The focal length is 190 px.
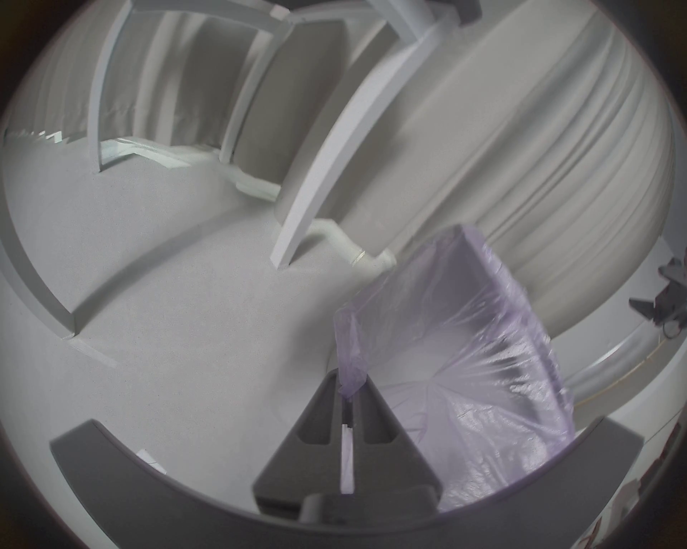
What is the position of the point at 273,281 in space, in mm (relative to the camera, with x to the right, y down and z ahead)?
(-111, 11, 290)

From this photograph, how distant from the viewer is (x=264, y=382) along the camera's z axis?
19.5 centimetres

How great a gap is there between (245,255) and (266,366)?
181 millimetres

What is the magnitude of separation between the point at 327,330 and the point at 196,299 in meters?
0.199

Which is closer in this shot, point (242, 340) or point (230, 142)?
point (242, 340)

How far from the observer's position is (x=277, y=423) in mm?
173

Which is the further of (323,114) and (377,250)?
(377,250)

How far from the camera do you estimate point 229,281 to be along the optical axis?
24.7 centimetres

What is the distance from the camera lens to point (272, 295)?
10.81 inches

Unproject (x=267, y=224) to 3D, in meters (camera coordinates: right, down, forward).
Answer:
(-0.156, -0.104, 0.361)

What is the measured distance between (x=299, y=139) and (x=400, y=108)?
8.61 inches

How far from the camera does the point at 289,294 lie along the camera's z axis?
0.294 m

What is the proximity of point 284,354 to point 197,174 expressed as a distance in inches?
17.41

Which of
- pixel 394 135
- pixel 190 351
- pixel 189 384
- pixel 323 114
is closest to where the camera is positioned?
pixel 189 384

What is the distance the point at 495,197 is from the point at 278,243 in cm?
45.3

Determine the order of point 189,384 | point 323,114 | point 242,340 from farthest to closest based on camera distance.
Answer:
point 323,114 > point 242,340 > point 189,384

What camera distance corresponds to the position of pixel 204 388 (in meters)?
0.154

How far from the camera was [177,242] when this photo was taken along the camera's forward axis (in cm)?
22.7

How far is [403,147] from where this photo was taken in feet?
1.027

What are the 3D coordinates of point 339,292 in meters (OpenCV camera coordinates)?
(-0.006, 0.034, 0.357)

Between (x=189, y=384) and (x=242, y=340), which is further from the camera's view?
(x=242, y=340)

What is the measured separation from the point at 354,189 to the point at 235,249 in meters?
0.277

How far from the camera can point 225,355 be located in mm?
189
